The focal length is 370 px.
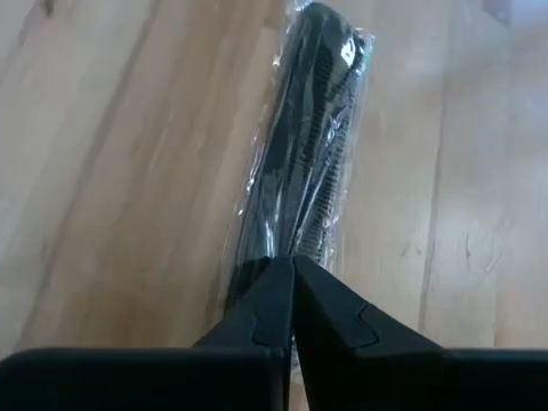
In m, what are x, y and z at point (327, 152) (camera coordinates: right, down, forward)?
(0.015, -0.015, 0.106)

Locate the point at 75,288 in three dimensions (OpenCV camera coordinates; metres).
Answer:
(-0.040, 0.017, 0.073)

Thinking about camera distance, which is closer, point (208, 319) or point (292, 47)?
point (208, 319)

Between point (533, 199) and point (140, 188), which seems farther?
point (533, 199)

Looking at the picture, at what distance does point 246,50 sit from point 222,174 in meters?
0.04

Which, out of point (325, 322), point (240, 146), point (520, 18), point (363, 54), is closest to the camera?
point (325, 322)

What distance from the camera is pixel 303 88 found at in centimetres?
10.5

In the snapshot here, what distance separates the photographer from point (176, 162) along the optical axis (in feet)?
0.28

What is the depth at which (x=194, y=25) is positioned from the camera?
94 mm

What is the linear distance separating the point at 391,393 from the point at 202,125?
0.07 metres

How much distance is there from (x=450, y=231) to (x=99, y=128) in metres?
0.11

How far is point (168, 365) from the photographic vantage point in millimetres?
33

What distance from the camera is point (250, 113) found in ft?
0.32

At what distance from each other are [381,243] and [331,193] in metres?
0.02

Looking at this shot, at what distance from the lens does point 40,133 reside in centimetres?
7.6

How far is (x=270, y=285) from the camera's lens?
0.271ft

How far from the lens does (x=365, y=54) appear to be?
11.6cm

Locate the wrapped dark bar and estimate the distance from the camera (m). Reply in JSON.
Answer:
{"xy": [299, 171], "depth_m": 0.101}
